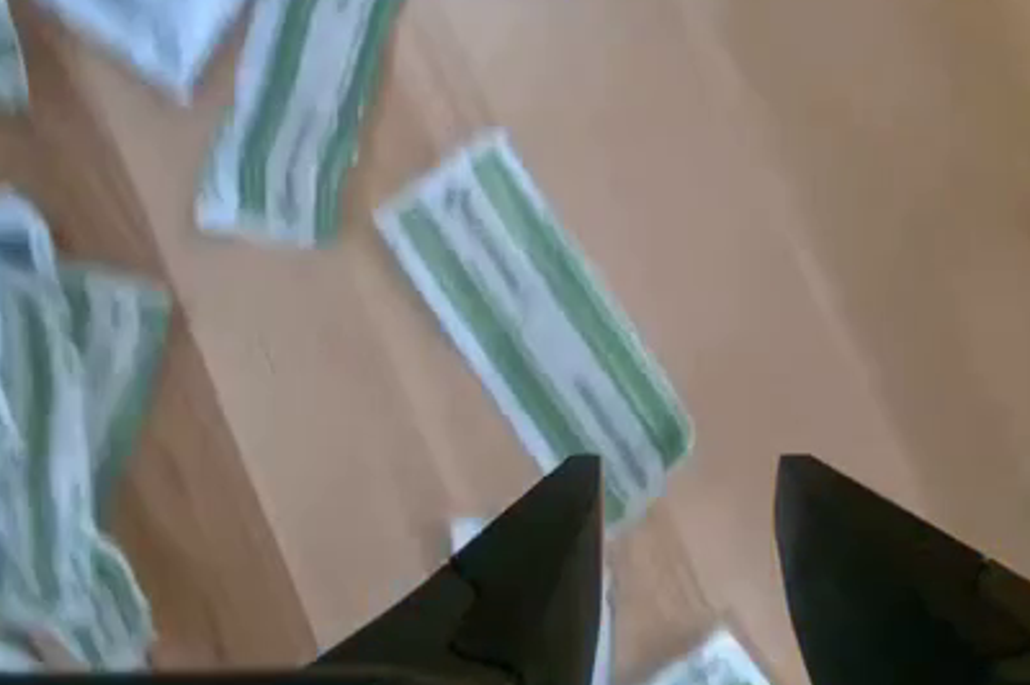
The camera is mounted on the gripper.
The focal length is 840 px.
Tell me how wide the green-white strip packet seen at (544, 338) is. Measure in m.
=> 0.033 m
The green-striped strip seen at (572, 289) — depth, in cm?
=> 18.1 cm
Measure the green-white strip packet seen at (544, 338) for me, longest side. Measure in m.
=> 0.085 m
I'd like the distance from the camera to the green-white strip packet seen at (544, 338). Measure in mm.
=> 182 mm
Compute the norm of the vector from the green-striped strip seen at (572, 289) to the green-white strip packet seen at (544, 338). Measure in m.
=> 0.012 m
